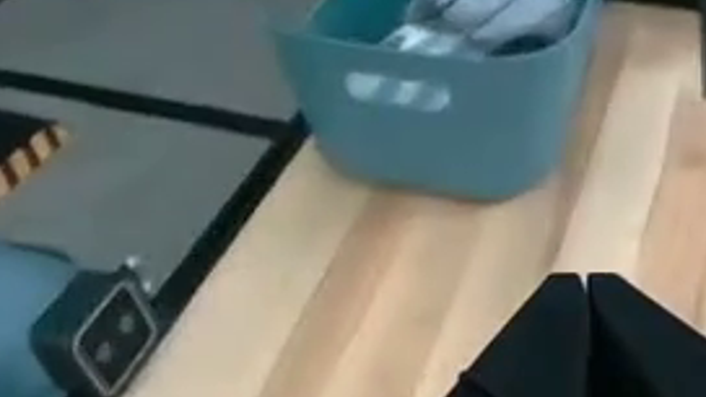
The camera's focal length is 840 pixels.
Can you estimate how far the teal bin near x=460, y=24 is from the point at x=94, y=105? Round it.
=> 176 centimeters
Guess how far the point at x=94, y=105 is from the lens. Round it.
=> 210 centimeters
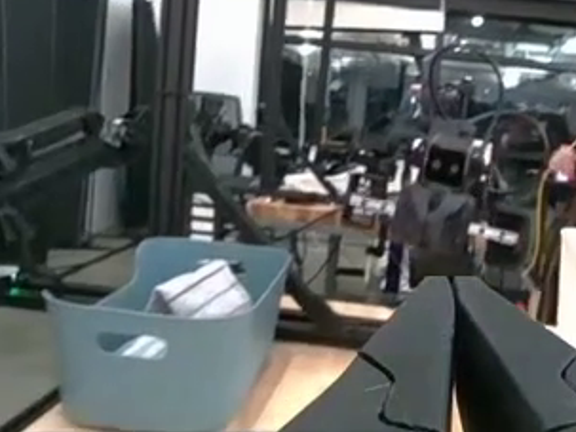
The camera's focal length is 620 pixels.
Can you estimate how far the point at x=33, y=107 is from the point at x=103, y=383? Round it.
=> 343 centimeters
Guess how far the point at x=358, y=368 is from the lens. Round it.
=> 7 centimeters
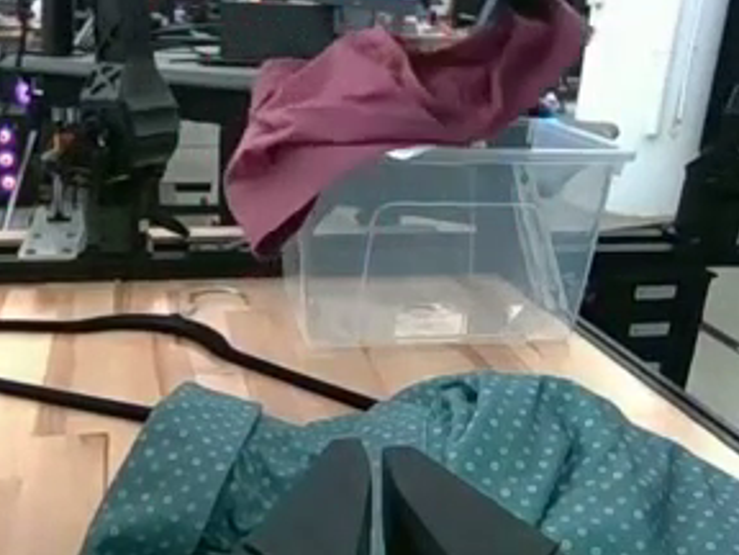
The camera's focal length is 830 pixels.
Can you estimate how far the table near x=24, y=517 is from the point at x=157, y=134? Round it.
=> 40 centimeters
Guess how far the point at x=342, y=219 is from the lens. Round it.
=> 60 centimeters
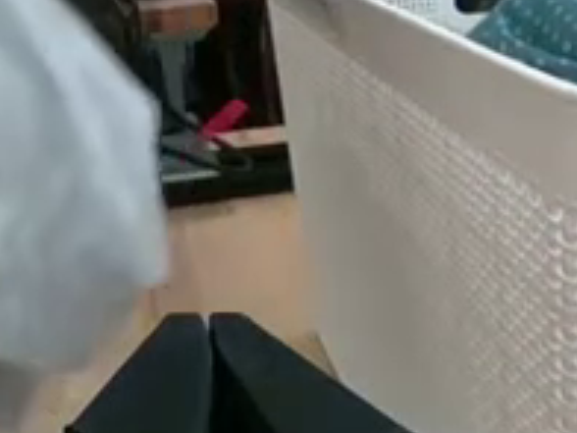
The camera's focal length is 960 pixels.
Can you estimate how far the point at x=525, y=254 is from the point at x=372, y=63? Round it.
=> 11 centimeters
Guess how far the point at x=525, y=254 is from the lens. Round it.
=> 23 centimeters
